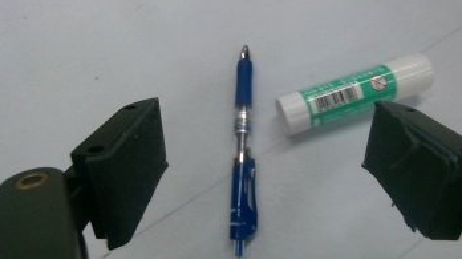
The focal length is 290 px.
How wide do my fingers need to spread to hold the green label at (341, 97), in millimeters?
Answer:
22 mm
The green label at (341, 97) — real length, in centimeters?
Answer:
5.6 cm
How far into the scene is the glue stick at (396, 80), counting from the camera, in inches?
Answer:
6.8 in
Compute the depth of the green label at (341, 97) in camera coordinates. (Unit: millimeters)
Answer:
173 mm
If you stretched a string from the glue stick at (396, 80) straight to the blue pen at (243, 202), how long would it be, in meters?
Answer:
0.118 m
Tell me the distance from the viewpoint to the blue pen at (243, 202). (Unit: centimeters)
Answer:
16.9 cm
